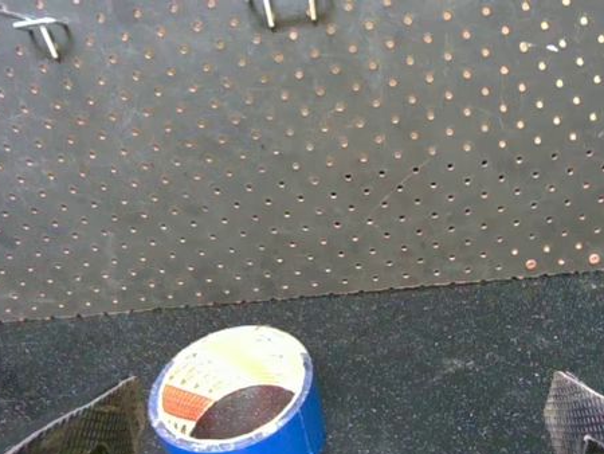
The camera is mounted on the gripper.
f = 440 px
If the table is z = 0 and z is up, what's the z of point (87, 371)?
It's 0.0 centimeters up.
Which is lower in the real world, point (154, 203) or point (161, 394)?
Point (161, 394) is lower.
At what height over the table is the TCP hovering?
I'd estimate 15.3 centimeters.
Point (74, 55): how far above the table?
It's 21.1 centimeters up.
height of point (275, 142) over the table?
Its height is 13.4 centimeters.
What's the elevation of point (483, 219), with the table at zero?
Its height is 5.5 centimeters.
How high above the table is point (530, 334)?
Its height is 0.0 centimeters.
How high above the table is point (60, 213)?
It's 9.8 centimeters up.
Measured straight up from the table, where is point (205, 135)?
Its height is 14.5 centimeters.
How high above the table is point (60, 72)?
Its height is 20.1 centimeters.
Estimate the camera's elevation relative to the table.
It's 23.0 centimeters up.
